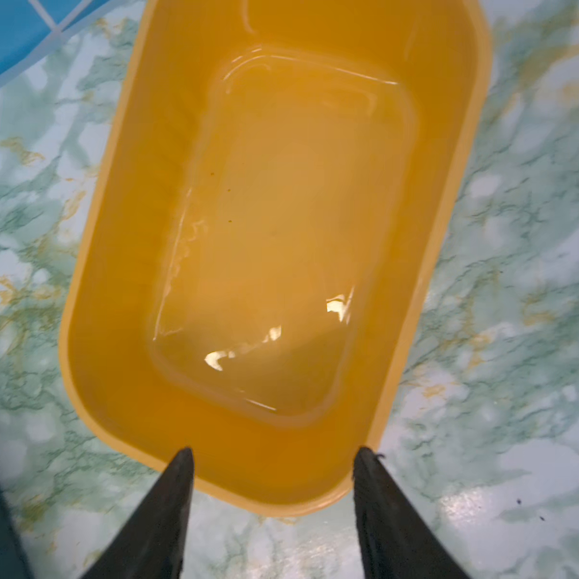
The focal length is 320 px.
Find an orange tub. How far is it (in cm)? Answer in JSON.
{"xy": [282, 165], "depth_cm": 21.2}
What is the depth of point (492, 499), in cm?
19.1
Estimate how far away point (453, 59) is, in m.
0.153
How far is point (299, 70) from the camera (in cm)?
21.2
